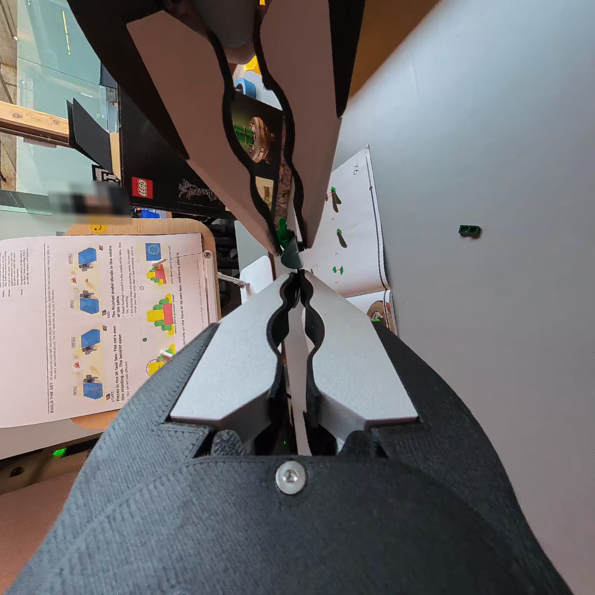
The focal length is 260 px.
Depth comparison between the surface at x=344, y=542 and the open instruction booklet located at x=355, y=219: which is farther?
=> The open instruction booklet located at x=355, y=219
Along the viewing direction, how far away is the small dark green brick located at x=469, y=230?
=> About 24.3 centimetres
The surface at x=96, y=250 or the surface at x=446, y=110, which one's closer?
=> The surface at x=446, y=110
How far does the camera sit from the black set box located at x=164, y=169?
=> About 37.3 centimetres
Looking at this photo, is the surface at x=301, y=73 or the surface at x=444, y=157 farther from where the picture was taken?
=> The surface at x=444, y=157
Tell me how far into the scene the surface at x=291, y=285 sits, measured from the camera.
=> About 12.3 centimetres
